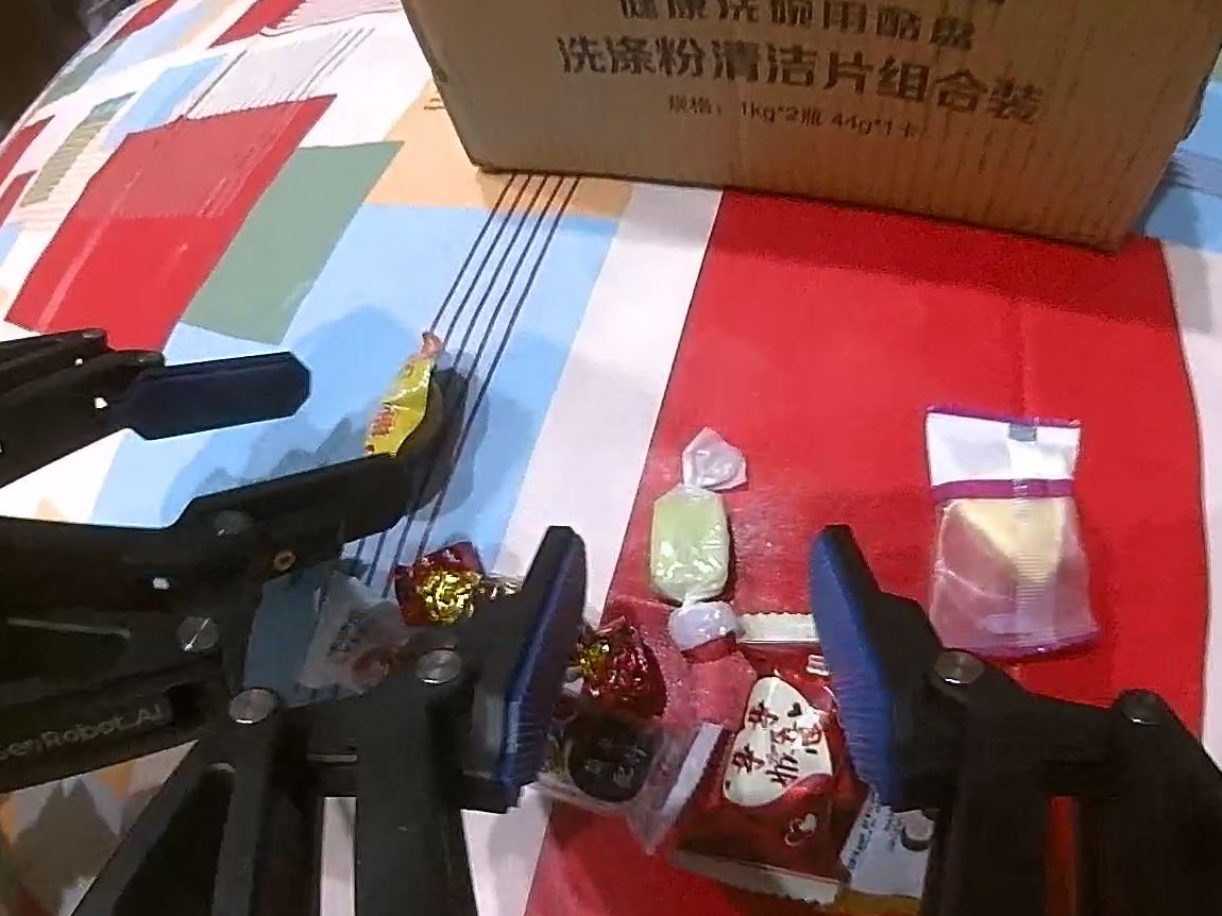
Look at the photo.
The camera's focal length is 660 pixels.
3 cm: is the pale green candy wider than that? Nope.
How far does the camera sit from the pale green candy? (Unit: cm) 14.6 cm.
